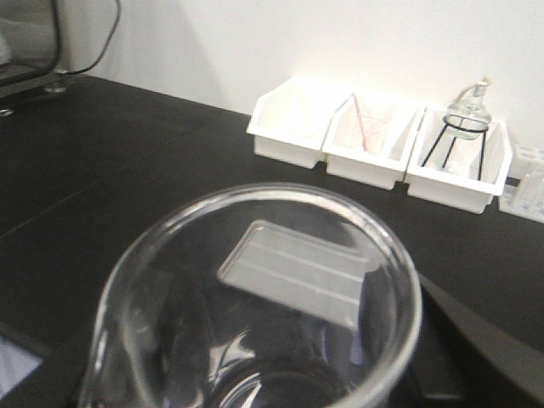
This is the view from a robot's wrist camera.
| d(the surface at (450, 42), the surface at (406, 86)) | 11.7 cm |
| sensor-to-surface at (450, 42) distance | 84.0 cm |
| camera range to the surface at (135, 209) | 66.7 cm |
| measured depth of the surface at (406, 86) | 90.8 cm |
